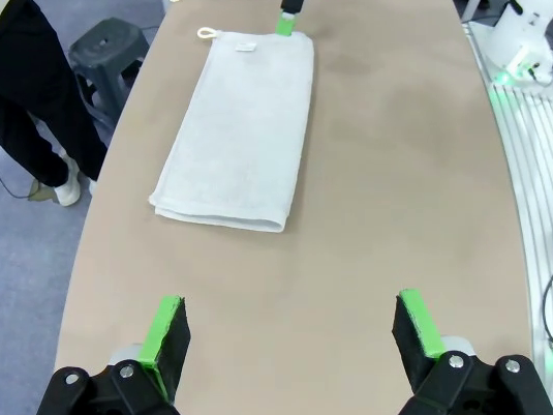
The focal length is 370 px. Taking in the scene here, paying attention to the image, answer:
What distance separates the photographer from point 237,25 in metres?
0.62

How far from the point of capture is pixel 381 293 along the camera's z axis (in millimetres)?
421

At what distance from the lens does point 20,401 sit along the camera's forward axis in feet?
3.56

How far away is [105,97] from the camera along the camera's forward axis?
135.8 cm

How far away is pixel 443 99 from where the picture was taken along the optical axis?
0.55 metres

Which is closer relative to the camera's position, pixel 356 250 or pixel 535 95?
pixel 356 250

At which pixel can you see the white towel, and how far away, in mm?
(238,130), 514 mm

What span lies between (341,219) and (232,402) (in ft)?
0.83

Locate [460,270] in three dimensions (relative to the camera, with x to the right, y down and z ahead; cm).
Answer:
(23.2, 8.1, 43.1)

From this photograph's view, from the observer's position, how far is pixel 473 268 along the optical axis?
0.43 meters

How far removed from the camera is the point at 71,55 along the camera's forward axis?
4.127 feet

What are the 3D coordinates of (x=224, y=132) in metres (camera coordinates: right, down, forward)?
(-0.072, -0.103, 0.513)

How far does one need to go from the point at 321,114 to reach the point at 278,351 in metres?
0.33

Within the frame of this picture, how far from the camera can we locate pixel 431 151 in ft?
1.66

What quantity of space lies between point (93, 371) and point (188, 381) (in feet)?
0.39

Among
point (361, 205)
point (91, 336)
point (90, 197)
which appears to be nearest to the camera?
point (91, 336)

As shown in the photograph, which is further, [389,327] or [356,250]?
[356,250]

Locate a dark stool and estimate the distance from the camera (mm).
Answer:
[105,49], 1254 mm

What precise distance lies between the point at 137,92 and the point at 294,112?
252 millimetres
